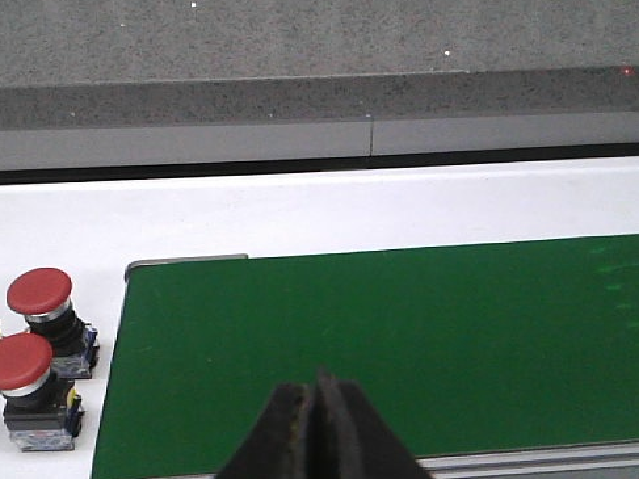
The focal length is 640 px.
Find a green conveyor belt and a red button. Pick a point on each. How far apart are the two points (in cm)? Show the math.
Green conveyor belt: pixel (512, 345), depth ≈ 36.3 cm
Red button: pixel (40, 291), depth ≈ 39.1 cm
Gap across the image ≈ 27.9 cm
Depth gap = 39.1 - 36.3 = 2.8 cm
Straight-line distance = sqrt(gap across the image^2 + depth gap^2) = sqrt(27.9^2 + 2.8^2) = 28.0 cm
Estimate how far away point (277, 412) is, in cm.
10.3
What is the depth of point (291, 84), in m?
0.535
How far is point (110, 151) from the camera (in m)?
0.584
